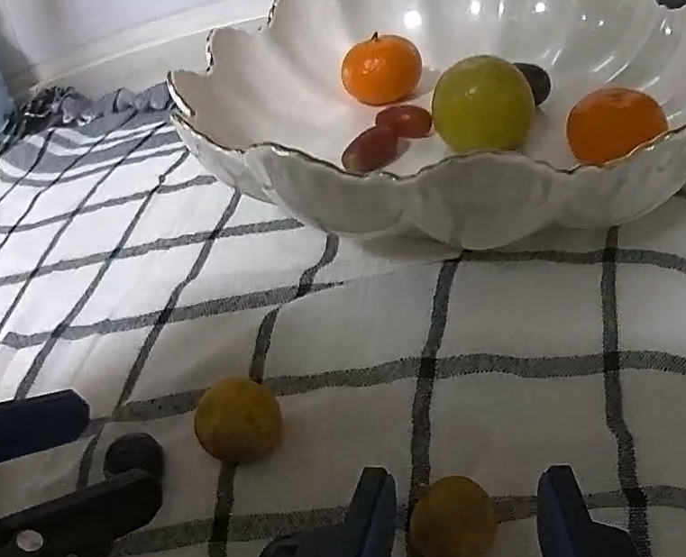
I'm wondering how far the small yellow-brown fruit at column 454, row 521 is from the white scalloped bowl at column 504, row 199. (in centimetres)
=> 8.9 cm
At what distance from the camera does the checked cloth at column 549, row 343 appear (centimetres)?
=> 17.2 cm
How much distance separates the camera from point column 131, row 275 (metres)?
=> 0.255 m
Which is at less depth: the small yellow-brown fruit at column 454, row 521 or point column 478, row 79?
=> the small yellow-brown fruit at column 454, row 521
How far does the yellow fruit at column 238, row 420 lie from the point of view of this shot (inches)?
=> 6.2 in
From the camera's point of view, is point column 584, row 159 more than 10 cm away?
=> yes
